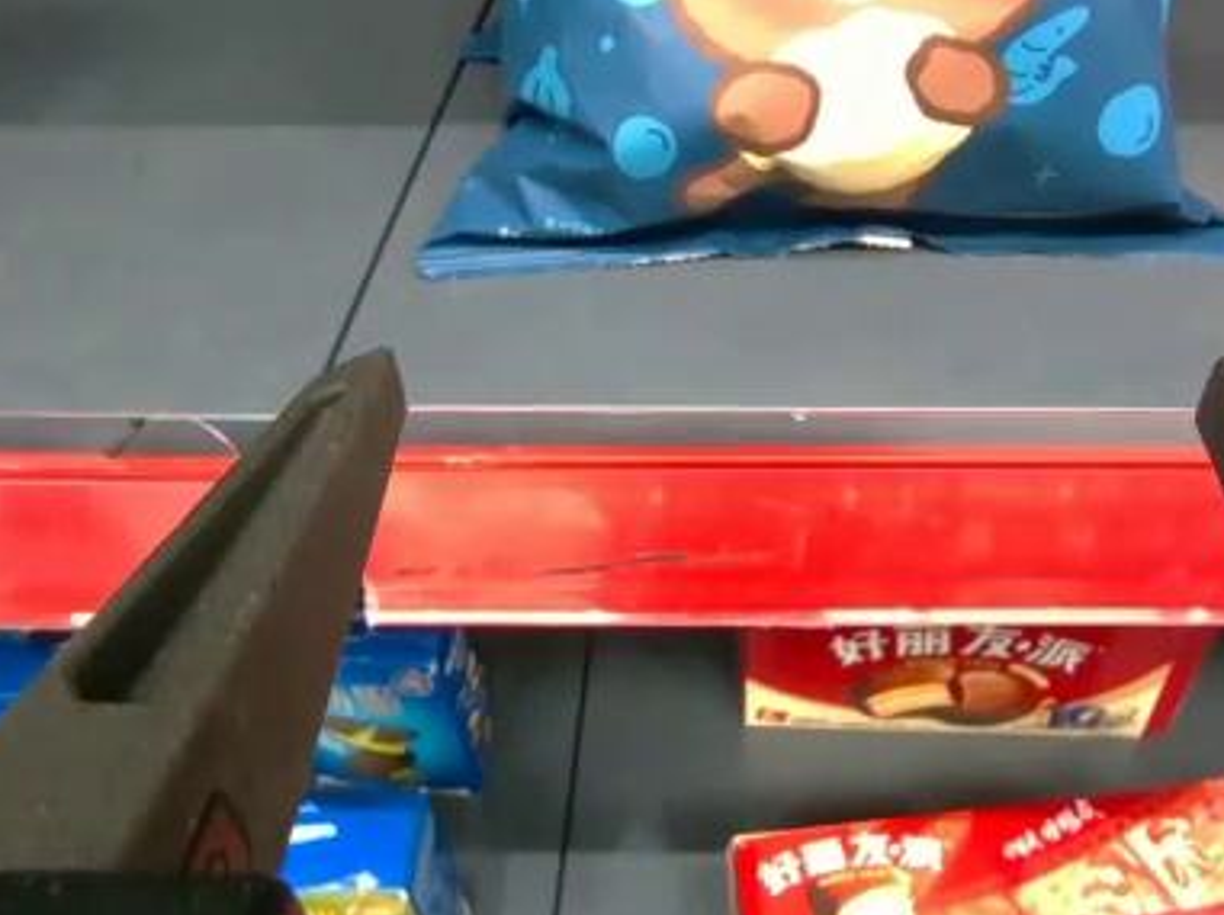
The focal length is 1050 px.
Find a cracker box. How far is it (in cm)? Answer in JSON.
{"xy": [1129, 884], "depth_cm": 44.5}
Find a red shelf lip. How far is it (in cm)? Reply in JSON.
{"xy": [541, 534], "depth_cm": 22.7}
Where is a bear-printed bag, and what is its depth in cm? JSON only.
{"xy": [836, 30], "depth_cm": 22.7}
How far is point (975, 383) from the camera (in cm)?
23.4
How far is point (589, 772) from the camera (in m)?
0.59
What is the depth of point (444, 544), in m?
0.23
